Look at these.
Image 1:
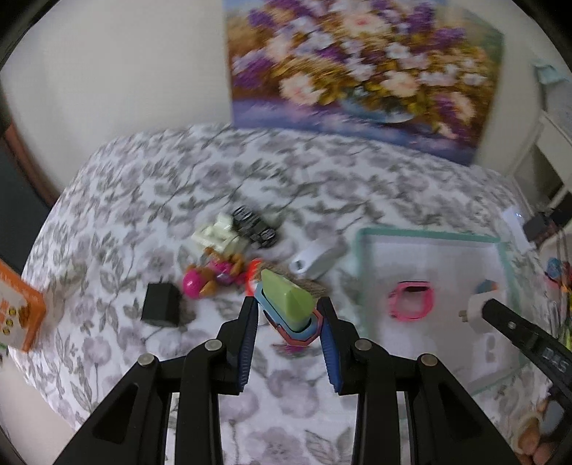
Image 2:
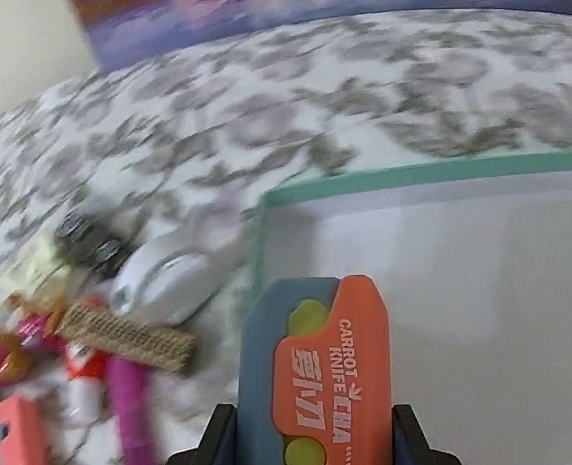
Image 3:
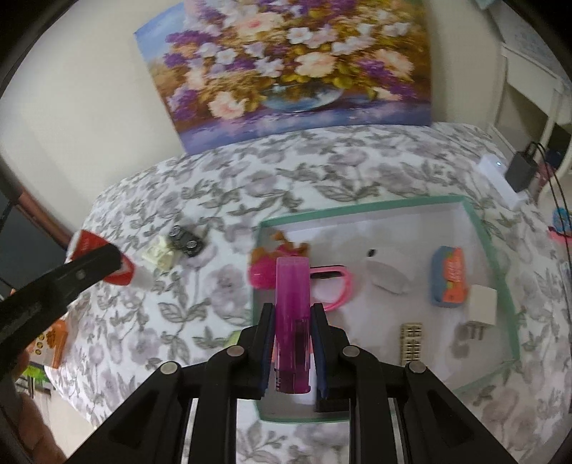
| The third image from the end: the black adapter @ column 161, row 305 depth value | 22.0 cm |
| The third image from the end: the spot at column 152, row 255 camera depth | 28.7 cm |
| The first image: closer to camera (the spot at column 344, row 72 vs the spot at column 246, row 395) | The spot at column 246, row 395 |
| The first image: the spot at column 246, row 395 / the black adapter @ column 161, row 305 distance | 13.9 cm |
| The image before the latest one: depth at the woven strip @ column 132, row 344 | 22.1 cm |
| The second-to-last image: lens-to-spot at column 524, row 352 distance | 18.2 cm |
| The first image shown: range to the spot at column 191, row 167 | 39.6 cm |
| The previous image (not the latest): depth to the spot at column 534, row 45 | 32.3 cm |
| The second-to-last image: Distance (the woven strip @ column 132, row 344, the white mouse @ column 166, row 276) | 4.2 cm |
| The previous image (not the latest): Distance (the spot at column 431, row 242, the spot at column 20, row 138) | 49.6 cm |
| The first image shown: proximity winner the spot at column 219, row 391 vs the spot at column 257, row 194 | The spot at column 219, row 391 |
